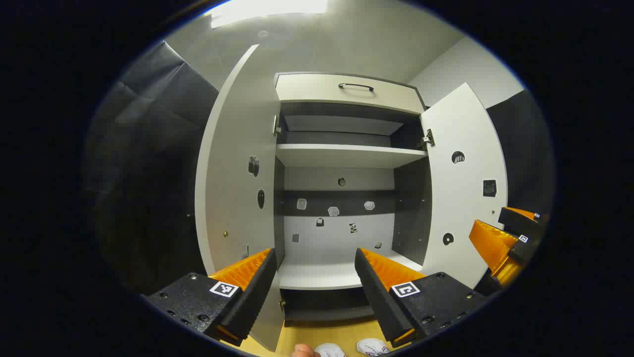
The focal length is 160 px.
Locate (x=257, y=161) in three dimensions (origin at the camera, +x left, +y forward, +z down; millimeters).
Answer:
(108, 274, -41)

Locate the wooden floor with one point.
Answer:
(307,334)

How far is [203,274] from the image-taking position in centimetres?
45.2

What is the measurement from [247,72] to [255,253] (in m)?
0.336

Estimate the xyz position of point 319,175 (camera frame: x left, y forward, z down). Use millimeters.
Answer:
(-12, 624, -24)

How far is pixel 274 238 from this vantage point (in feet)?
1.398

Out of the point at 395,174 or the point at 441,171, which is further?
the point at 395,174

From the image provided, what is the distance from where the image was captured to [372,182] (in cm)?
62.6

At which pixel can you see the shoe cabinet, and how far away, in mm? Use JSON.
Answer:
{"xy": [346, 198], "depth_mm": 621}

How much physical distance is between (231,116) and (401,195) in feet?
2.048

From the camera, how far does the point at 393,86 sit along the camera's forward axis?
1.425 ft

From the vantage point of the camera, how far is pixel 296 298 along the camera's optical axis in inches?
18.31

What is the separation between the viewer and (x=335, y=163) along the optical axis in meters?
0.548

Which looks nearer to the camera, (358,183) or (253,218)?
(253,218)

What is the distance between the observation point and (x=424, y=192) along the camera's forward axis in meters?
0.426

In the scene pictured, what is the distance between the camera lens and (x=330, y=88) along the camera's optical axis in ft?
1.377

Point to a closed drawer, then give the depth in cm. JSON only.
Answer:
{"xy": [349, 91], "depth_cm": 41.7}

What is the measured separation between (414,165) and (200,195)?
580 mm

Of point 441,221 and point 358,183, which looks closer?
point 441,221

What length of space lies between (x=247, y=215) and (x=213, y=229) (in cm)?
9.5
